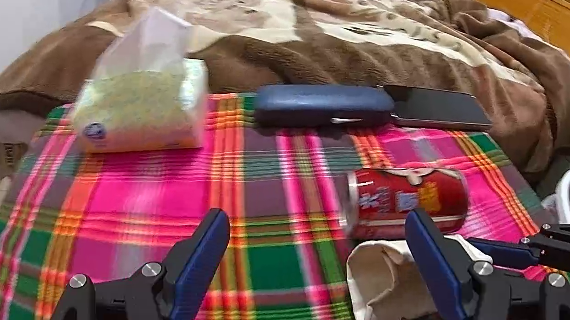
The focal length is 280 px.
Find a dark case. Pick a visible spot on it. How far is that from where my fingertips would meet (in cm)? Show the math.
Where the fingertips would meet: pixel (319, 211), depth ≈ 13.1 cm
Dark case: pixel (282, 106), depth ≈ 27.5 cm
Forward = object depth - fingertip depth = 27.5 - 13.1 = 14.4 cm
Right of the fingertips ≈ -3.6 cm
Down from the fingertips ≈ -6.6 cm
Distance = √(forward² + right² + down²) = √(14.4² + (-3.6)² + (-6.6)²) = 16.2 cm
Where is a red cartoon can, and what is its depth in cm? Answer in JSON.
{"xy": [382, 196], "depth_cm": 17.1}
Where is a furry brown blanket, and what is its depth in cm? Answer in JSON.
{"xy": [280, 21], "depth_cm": 67.6}
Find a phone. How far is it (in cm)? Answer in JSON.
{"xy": [420, 108], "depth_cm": 33.1}
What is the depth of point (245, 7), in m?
0.813
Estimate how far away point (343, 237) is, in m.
0.197
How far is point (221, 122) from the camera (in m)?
0.278
